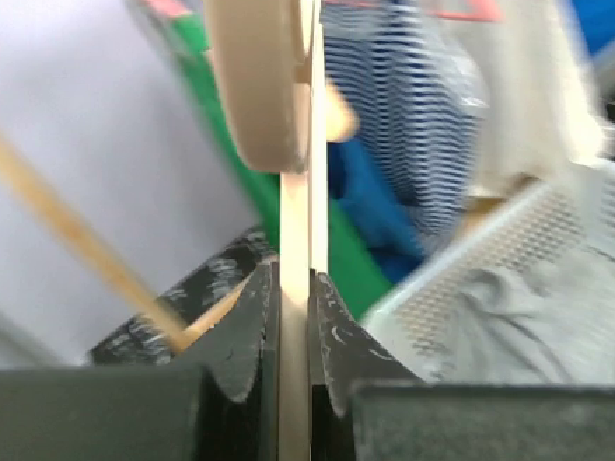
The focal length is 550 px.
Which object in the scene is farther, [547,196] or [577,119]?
[547,196]

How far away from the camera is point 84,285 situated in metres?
0.87

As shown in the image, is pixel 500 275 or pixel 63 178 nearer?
pixel 500 275

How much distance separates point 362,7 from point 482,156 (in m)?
0.28

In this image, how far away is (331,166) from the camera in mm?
496

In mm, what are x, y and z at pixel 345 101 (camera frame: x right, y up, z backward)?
(44, 150, -632)

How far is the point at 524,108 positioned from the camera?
0.59 meters

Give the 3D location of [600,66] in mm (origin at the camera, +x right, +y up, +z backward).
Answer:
(402, 225, -737)

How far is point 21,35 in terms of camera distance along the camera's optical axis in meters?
0.65

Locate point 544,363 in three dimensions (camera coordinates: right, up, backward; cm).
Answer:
(21.7, -12.2, -50.3)

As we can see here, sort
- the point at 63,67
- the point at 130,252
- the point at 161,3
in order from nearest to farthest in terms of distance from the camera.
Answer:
1. the point at 161,3
2. the point at 63,67
3. the point at 130,252

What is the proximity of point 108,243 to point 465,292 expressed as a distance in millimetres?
546

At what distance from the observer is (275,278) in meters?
0.13

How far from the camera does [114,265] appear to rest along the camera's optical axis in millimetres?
530

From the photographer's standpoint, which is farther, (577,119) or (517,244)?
(517,244)

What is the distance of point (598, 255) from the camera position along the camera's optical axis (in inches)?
25.09

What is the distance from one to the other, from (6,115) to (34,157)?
0.217 feet

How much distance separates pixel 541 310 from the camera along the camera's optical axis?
0.55m

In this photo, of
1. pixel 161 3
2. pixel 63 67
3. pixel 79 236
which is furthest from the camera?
pixel 63 67

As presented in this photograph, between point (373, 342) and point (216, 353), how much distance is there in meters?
0.03

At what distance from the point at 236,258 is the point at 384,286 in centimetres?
37.8

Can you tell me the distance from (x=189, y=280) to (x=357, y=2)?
58.2 centimetres

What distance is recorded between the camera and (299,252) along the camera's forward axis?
0.406 feet
